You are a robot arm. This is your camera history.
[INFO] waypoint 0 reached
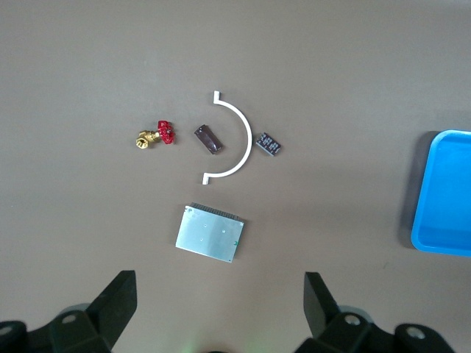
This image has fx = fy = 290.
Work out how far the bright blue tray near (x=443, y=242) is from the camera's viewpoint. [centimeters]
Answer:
Approximately 63.3cm.
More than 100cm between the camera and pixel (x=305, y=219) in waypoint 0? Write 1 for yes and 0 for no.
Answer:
0
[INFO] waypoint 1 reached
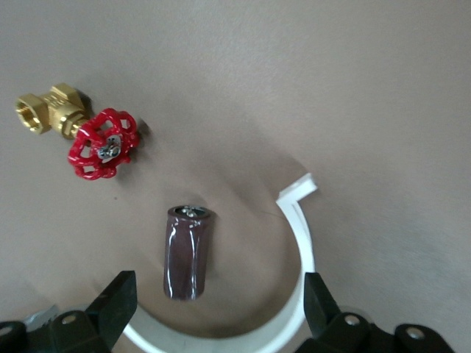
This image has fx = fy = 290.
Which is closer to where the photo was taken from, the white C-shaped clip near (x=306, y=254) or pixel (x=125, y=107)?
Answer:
The white C-shaped clip near (x=306, y=254).
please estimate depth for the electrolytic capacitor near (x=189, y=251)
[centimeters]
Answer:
Approximately 19.3cm.
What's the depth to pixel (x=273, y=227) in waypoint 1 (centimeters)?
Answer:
Approximately 20.5cm.
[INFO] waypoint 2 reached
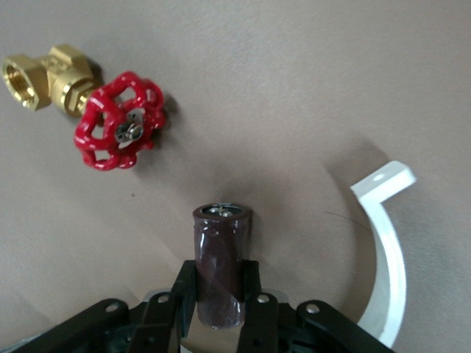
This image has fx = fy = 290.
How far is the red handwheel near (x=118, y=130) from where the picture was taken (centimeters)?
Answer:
Approximately 13.1cm.
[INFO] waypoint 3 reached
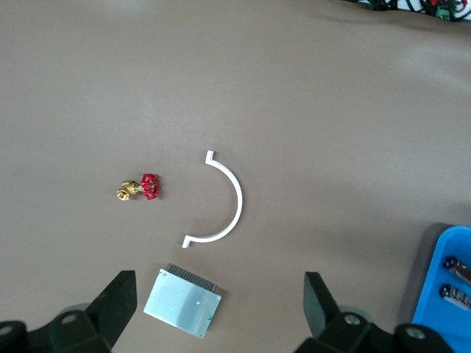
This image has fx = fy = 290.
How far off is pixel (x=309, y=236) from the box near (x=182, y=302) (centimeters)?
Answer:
Approximately 27.9cm.
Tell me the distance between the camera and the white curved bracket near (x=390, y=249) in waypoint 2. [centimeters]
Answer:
Approximately 13.1cm.
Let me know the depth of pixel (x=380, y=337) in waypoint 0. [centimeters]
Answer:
Approximately 10.1cm.
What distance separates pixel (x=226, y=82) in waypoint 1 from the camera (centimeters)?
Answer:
Approximately 19.3cm.
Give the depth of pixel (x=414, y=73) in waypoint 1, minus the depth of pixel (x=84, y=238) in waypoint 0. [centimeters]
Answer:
-49.8cm.
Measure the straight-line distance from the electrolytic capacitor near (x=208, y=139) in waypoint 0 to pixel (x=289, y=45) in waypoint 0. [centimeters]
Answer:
Approximately 25.4cm.
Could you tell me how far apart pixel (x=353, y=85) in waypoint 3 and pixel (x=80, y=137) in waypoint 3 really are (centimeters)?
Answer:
Approximately 54.7cm.
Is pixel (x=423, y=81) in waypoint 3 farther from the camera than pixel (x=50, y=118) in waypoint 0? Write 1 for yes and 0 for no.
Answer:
0
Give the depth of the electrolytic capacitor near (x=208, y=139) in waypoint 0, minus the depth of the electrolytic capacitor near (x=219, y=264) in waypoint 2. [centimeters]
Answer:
45.5cm.
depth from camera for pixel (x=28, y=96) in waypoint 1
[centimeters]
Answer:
Approximately 18.2cm.
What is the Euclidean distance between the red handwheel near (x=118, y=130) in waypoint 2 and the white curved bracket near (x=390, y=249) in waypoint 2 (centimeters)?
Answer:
Approximately 13.7cm.
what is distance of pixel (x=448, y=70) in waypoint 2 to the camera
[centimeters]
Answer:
Approximately 13.5cm.
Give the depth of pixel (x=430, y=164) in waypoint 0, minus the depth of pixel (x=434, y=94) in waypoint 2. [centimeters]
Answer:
44.0cm.
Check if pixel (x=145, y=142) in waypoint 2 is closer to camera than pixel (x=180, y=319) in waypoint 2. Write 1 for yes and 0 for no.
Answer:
0
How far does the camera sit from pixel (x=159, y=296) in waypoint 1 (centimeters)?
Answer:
Approximately 23.1cm.
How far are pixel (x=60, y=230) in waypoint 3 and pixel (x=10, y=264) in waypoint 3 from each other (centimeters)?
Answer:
Approximately 14.0cm.
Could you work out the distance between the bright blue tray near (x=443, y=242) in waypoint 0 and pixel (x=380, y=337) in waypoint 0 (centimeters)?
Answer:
Approximately 67.7cm.
